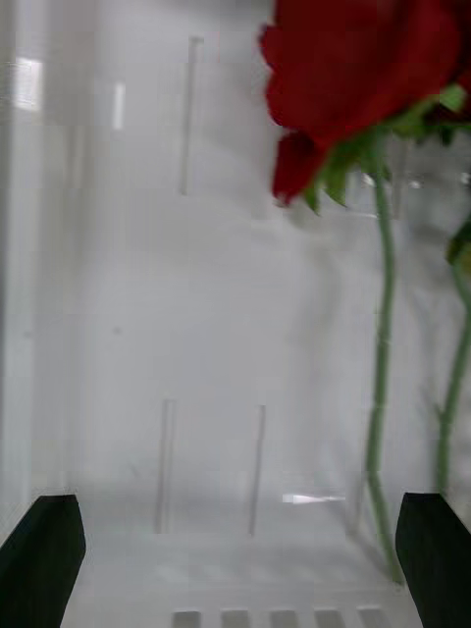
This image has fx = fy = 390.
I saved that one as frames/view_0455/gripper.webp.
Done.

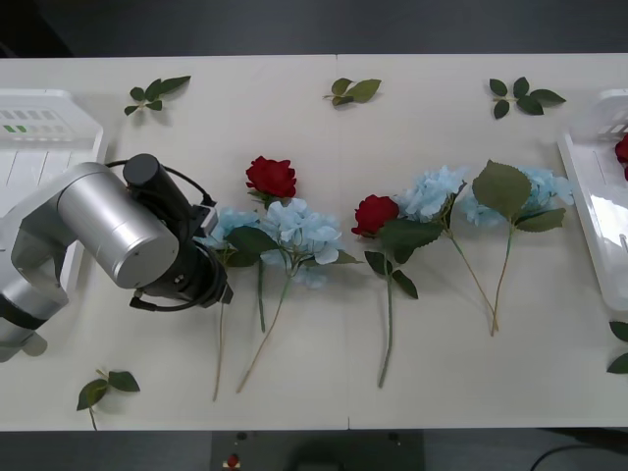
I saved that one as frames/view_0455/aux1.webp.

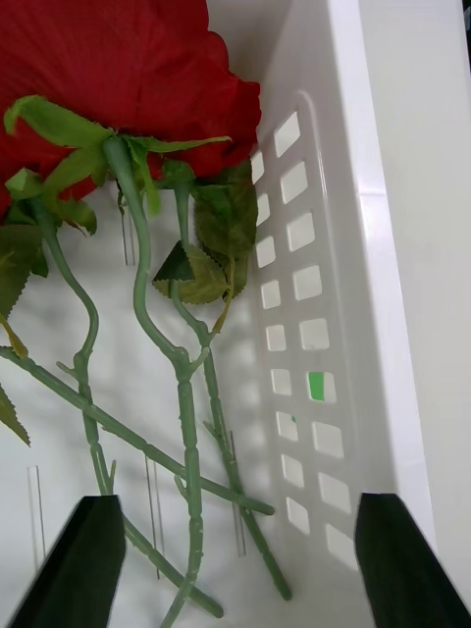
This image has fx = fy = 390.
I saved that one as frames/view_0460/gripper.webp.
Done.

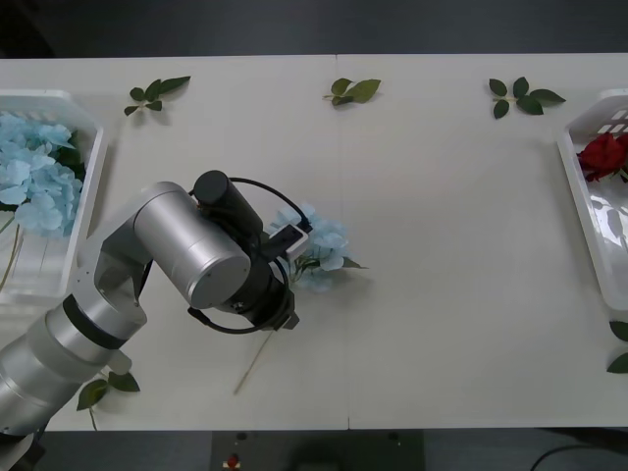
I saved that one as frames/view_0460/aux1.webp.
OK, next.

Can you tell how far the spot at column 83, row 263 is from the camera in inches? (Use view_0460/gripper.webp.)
That's 8.6 in.

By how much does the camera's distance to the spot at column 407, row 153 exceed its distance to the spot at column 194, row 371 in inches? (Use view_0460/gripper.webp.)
Roughly 2.9 in farther from the camera.

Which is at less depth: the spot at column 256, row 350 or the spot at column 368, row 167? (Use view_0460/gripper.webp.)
The spot at column 368, row 167 is in front.

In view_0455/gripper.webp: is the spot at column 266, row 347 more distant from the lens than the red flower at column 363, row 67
Yes.

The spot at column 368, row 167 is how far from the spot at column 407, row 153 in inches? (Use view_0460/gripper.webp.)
It comes to 7.2 in.

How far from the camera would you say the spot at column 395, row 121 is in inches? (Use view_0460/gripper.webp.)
The depth is 11.9 in.

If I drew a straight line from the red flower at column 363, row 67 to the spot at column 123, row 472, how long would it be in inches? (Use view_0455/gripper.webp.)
They're about 8.2 in apart.

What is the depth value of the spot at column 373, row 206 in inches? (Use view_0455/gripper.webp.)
The depth is 7.9 in.

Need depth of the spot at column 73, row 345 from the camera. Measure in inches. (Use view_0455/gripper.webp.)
I'd estimate 7.6 in.

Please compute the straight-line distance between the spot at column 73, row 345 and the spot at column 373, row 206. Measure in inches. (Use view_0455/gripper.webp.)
roughly 6.7 in

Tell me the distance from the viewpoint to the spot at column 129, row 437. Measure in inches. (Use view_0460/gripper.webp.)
Looks like 8.5 in.

